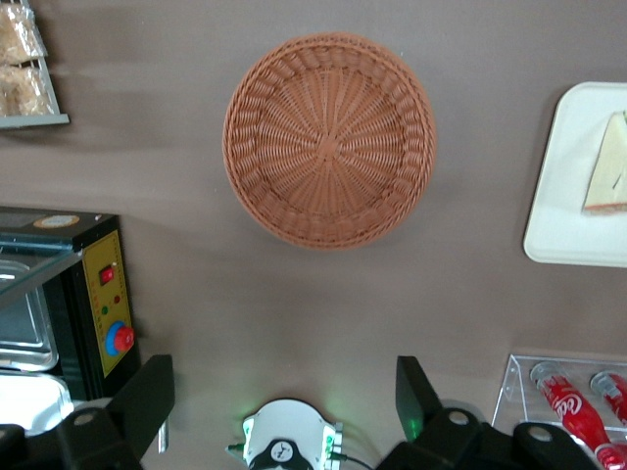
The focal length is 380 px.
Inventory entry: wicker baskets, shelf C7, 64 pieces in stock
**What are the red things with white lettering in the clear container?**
Coca-Cola bottles

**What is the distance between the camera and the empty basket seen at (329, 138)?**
56.1 cm

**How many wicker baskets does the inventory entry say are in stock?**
The entry lists 64 pieces in stock.

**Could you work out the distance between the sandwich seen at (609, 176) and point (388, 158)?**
32.7 cm

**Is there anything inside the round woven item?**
No, it's empty.

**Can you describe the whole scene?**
A round, reddish-brown wicker basket sits on a plain grey-brown surface. Around it are a black machine with a yellow control panel, a white plate with a pale wedge of food, red drink bottles in a clear container, and a small rack of clear packages. A white device with green lights is at the bottom, between the black gripper fingers.

